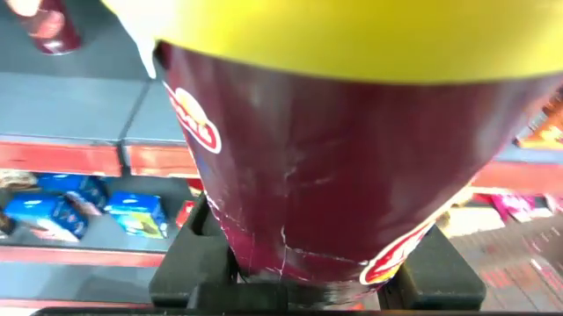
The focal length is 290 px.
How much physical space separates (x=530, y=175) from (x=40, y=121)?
665mm

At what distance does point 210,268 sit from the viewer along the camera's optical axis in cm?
7.6

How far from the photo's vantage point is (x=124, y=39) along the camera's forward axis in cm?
50.6

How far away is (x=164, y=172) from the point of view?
0.378 metres

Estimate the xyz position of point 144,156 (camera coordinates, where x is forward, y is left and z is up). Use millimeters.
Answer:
(373, 176, 1)

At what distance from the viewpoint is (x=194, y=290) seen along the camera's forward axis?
70mm

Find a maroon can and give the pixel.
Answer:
(353, 175)

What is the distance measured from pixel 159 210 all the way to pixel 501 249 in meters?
0.624

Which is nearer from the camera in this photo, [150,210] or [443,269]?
[443,269]

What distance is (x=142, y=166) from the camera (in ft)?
1.237

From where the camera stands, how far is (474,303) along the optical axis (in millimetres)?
69

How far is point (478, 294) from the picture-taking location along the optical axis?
6.9 centimetres

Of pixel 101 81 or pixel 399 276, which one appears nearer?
pixel 399 276

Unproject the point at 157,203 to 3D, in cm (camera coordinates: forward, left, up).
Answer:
(61.9, 26.3, -9.9)

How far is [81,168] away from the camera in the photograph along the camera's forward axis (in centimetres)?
38.1

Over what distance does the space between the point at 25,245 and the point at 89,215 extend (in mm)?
147

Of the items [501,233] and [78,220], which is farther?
[78,220]

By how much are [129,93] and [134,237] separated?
40.2 centimetres
